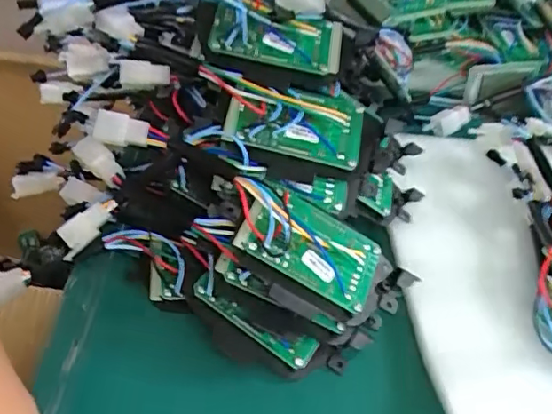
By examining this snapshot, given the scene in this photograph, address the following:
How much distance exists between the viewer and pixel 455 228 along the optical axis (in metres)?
0.402

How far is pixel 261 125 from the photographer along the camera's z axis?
340mm

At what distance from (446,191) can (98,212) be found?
256 mm

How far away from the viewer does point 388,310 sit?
1.095 feet

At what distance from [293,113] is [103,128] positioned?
0.118m

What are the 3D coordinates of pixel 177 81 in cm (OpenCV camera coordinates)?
(-6.5, -8.3, 37.4)

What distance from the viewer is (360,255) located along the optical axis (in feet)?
1.097

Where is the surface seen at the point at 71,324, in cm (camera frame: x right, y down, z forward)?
(-12.1, 7.0, 33.5)

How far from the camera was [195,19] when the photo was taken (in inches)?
14.59

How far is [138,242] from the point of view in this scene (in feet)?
1.150

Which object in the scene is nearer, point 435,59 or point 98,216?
point 98,216

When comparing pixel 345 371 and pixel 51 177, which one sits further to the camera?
pixel 51 177

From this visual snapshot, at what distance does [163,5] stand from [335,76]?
12.7 cm

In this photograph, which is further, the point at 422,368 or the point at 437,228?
the point at 437,228

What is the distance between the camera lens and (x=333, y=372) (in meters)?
0.323

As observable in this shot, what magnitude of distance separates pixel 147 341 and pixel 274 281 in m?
0.085

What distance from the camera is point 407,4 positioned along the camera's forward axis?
0.579 m

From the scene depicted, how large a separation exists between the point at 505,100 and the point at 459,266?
0.206m

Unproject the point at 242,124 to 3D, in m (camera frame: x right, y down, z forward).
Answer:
(-0.020, -0.049, 0.339)

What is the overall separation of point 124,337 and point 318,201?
0.141m

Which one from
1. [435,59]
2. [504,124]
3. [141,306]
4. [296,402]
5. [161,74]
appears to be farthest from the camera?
[435,59]

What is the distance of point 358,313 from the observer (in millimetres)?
319

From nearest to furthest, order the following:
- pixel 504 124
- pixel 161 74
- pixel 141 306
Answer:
pixel 141 306 → pixel 161 74 → pixel 504 124
